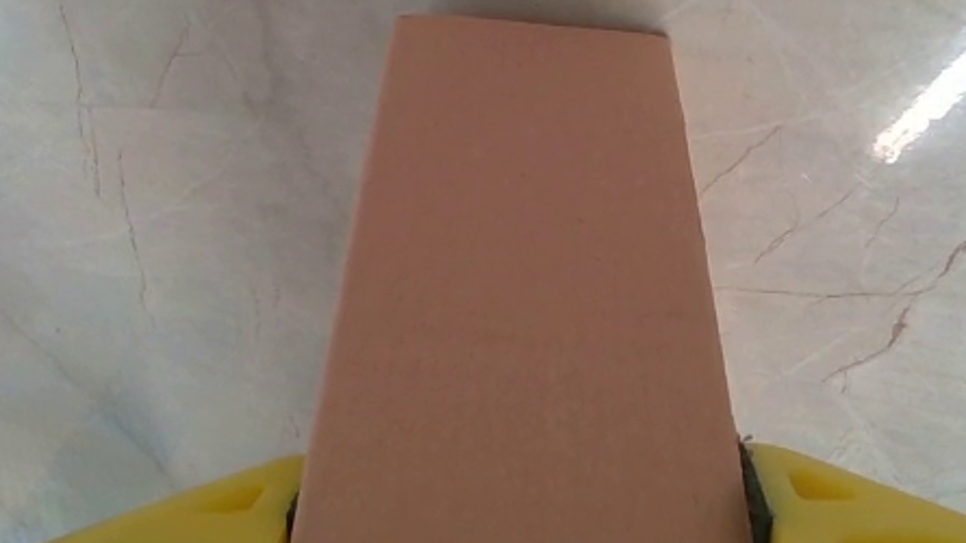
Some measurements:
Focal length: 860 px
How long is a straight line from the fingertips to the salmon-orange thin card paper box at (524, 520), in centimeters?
2.0

